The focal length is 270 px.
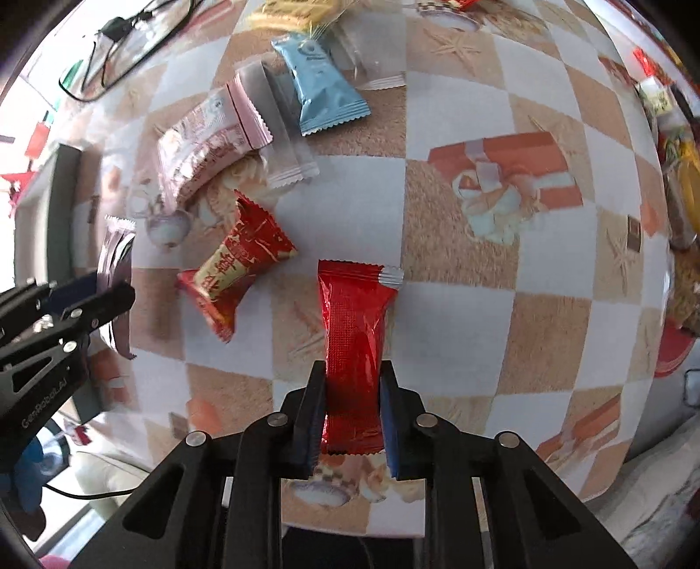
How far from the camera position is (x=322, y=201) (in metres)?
0.14

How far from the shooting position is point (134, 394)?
0.571ft

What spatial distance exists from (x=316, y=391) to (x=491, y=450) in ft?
0.22

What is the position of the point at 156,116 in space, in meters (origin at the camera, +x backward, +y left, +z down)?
(-0.133, 0.156, -0.145)

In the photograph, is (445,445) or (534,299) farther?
(534,299)

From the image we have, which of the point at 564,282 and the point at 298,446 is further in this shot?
the point at 564,282

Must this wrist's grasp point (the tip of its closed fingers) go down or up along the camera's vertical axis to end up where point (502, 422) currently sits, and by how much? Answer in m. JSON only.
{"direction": "down", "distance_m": 0.049}

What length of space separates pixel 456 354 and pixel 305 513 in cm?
19.3

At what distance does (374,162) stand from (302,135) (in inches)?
1.75

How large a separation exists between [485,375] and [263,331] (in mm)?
138

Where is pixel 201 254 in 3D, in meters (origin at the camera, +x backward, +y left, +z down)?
(-0.149, 0.095, -0.028)

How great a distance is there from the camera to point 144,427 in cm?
18.0

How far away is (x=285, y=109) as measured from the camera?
0.13 m

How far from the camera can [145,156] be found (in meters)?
0.14

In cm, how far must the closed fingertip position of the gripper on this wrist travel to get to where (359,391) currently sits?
1.9

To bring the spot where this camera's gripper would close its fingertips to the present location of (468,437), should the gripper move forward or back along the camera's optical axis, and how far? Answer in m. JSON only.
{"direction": "back", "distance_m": 0.055}

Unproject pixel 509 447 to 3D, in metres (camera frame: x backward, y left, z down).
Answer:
(-0.063, -0.048, 0.046)

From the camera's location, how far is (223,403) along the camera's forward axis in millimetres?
166

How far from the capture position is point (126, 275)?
0.444ft

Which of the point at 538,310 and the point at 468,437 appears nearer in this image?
the point at 468,437

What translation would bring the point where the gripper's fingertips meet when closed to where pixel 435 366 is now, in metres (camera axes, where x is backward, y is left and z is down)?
(-0.019, -0.047, 0.003)

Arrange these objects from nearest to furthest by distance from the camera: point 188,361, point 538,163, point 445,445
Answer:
point 445,445 → point 538,163 → point 188,361

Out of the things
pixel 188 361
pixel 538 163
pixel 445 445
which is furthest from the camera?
pixel 188 361

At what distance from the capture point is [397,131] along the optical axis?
0.13m

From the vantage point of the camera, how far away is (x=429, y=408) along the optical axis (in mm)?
153

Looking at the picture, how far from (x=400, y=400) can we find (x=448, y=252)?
8.3 centimetres

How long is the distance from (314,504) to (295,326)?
161mm
